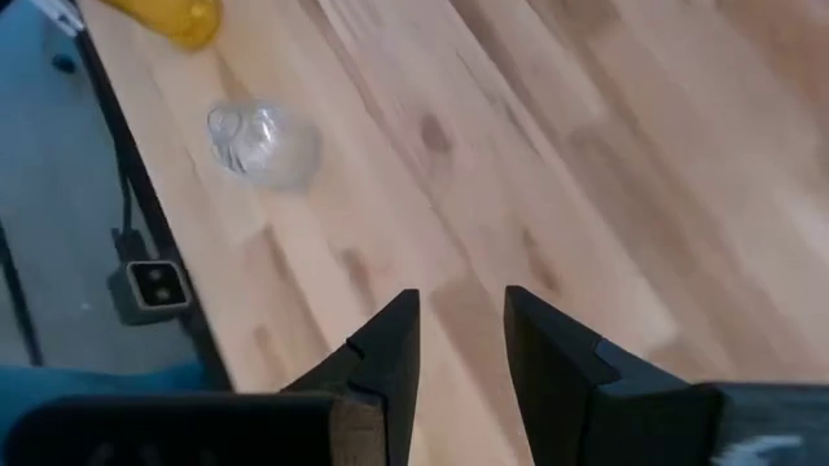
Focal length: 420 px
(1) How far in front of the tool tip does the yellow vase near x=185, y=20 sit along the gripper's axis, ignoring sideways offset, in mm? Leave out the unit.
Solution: 317
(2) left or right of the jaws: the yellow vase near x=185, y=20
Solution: left
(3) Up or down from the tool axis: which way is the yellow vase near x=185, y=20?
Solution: up
